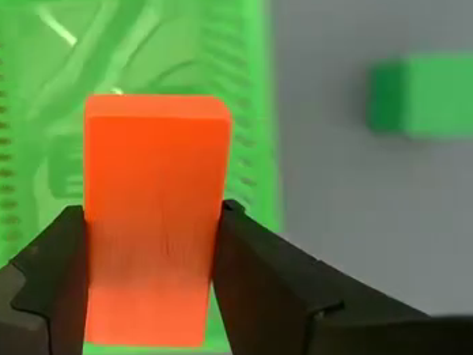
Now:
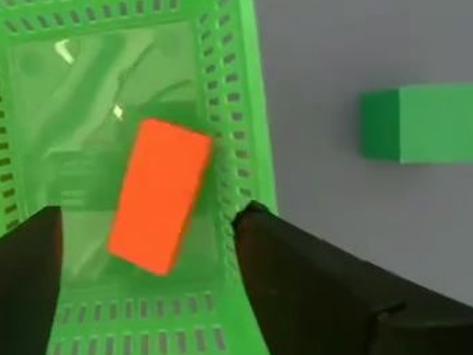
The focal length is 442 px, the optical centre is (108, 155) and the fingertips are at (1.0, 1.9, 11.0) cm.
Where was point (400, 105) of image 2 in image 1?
[412, 77]
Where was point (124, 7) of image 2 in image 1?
out of view
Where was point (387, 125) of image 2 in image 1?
[398, 97]
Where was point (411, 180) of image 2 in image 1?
[418, 153]
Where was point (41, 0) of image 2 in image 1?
out of view
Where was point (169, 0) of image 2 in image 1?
out of view
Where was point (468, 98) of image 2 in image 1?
out of view
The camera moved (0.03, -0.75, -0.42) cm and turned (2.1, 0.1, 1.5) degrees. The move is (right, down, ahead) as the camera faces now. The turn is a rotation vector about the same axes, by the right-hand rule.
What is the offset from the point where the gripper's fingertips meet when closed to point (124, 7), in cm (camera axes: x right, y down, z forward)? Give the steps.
In image 1: out of view, so can't triangulate
Depth by eye ≈ 18.9 cm
Right of the camera = (x - centre x) · depth / focal length = (124 - 108) · 18.9 / 442 = 0.7 cm
Down from the camera = (y - centre y) · depth / focal length = (7 - 155) · 18.9 / 442 = -6.3 cm
Offset = (right, down, depth) - fingertips = (0.7, -6.3, 18.9) - (1.0, 1.9, 11.0) = (-0.3, -8.2, 7.9) cm
Would closing now pinch that exact spot? no
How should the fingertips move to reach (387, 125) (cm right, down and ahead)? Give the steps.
In image 1: (398, 97)
Lens distortion: small
Corrected for the turn = (398, 97) rotated by (-2.1, -0.1, -1.5) degrees = (394, 106)
Parallax in y = 106 - 125 = -19 px
Pixels from centre = 106 - 155 = -49 px
Depth = (focal length · move down - pixels from centre · move ahead) / parallax = (442 · (-0.75) - (-49) · (-0.42)) / (-19) = (-331.5 - 20.58) / (-19) = -352.08 / (-19) = 18.5 cm
Right of the camera ≈ 11.8 cm
Down from the camera ≈ -1.3 cm
Offset = (right, down, depth) - fingertips = (11.8, -1.3, 18.5) - (1.0, 1.9, 11.0) = (10.8, -3.2, 7.5) cm
Would closing now pinch that exact spot? no
